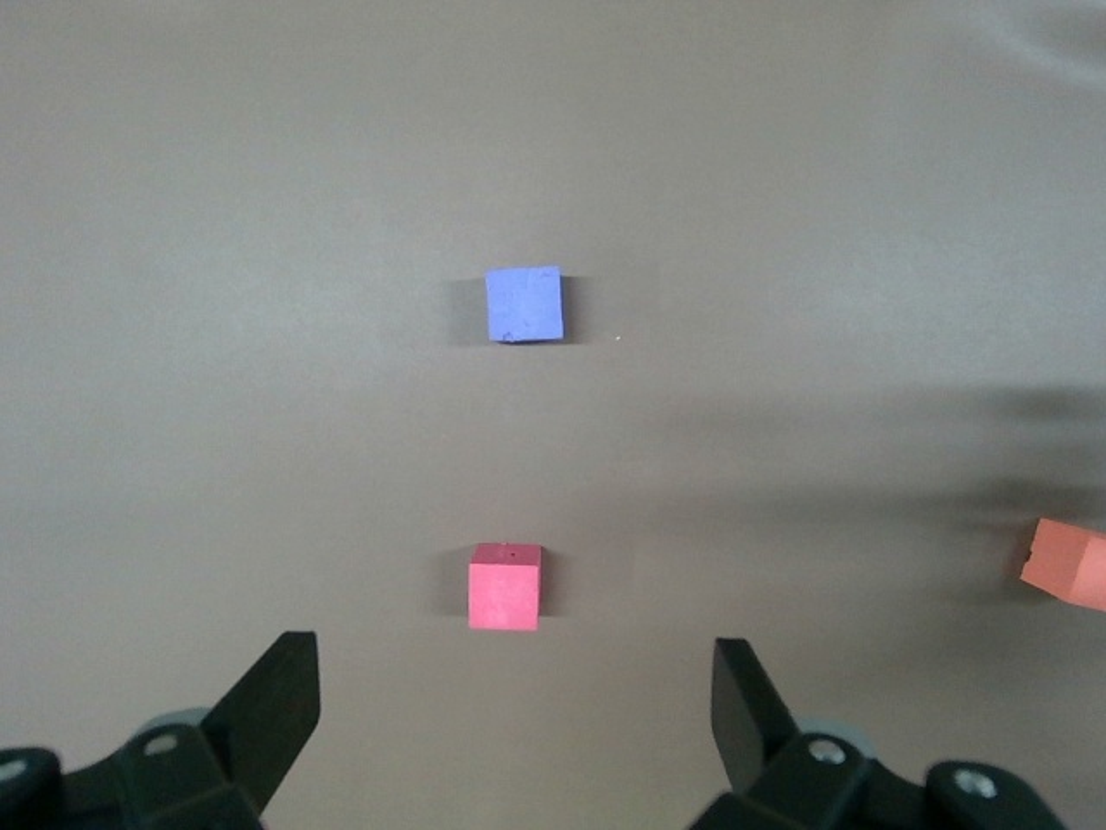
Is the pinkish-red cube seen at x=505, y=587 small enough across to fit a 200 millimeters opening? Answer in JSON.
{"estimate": true}

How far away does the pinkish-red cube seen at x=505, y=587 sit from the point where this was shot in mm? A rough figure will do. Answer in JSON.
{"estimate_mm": 581}

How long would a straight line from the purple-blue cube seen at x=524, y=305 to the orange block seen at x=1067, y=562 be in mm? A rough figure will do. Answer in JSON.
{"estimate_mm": 528}

